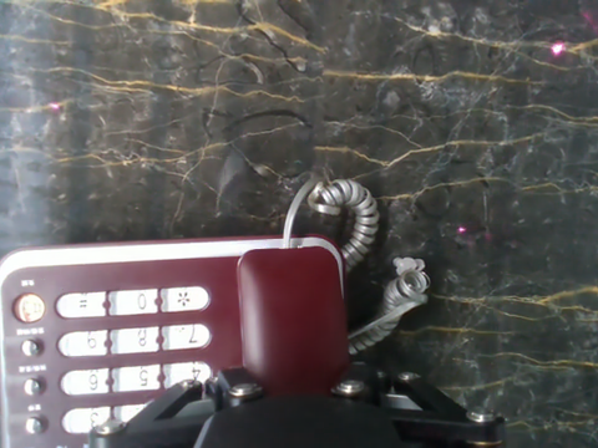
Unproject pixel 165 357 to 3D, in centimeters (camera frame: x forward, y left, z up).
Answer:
(26.5, 6.3, -6.3)

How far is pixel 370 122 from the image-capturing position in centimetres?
30.5

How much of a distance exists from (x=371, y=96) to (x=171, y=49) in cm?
10.8

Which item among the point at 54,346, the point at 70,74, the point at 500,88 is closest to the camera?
the point at 54,346

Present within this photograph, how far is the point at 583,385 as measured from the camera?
34.0cm

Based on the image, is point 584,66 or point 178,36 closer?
point 178,36

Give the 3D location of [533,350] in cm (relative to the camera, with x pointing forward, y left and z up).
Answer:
(33.4, -13.9, -7.5)

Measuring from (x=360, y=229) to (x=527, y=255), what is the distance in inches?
3.96

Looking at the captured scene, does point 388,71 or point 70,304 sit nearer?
point 70,304

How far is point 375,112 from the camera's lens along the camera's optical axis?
0.999 ft

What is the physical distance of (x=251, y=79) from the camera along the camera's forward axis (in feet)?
0.970

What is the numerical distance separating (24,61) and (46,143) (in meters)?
0.042

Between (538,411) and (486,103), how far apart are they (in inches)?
7.35

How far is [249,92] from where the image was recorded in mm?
297

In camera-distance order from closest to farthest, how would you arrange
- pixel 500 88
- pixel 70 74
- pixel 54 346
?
pixel 54 346 → pixel 70 74 → pixel 500 88

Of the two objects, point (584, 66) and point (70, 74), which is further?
point (584, 66)

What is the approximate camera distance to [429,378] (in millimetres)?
331

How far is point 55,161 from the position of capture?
29.3cm

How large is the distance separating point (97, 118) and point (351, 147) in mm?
134

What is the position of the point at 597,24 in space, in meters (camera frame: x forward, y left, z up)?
(0.309, -0.165, 0.110)

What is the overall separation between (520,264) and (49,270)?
250 mm

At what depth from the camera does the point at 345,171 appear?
30.8cm

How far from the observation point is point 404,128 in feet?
1.008
